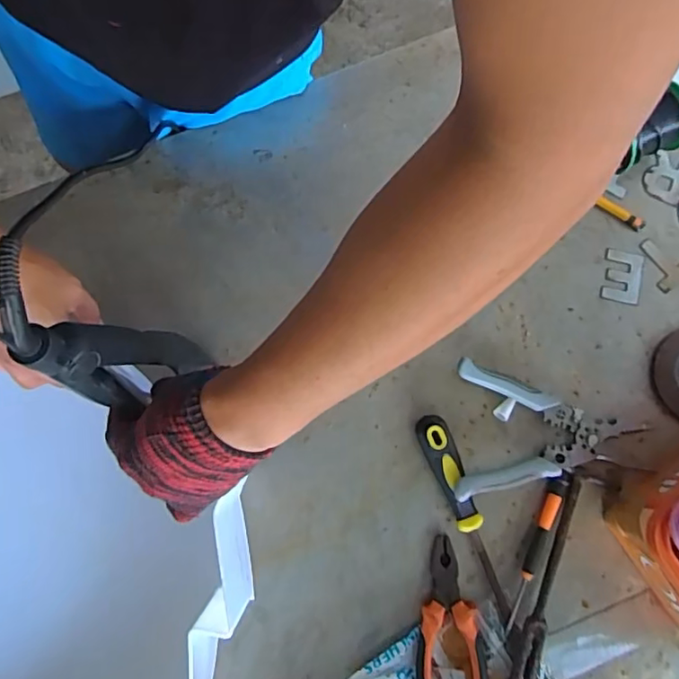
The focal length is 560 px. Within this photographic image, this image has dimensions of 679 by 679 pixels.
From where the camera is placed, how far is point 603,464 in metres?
0.546

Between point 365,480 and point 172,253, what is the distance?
11.68 inches

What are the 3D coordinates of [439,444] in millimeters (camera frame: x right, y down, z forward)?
(92, 96, 518)

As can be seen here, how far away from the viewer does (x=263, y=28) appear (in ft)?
1.119

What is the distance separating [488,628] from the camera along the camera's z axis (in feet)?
1.670

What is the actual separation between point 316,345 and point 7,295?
15.1 centimetres

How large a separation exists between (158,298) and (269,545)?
0.264 m

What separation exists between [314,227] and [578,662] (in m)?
0.482

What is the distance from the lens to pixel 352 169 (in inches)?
23.10

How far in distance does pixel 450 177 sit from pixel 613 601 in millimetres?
474

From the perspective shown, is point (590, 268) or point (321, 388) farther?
point (590, 268)

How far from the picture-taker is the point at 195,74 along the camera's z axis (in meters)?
0.404

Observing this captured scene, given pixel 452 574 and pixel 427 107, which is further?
pixel 427 107

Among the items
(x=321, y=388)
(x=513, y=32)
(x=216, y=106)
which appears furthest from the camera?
(x=216, y=106)

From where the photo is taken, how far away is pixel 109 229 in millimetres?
574

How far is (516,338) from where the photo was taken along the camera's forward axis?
1.840 ft

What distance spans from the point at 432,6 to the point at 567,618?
1.449 meters

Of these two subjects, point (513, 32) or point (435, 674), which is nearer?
point (513, 32)

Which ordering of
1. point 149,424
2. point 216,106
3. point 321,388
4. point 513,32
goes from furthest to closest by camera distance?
1. point 216,106
2. point 149,424
3. point 321,388
4. point 513,32

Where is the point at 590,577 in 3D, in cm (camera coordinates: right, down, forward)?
(23.2, 22.0, 52.5)

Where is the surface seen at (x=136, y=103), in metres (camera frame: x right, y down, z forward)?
(-0.222, -0.259, 0.612)

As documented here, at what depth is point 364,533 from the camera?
52.7cm

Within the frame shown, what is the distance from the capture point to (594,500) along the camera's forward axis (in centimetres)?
53.7
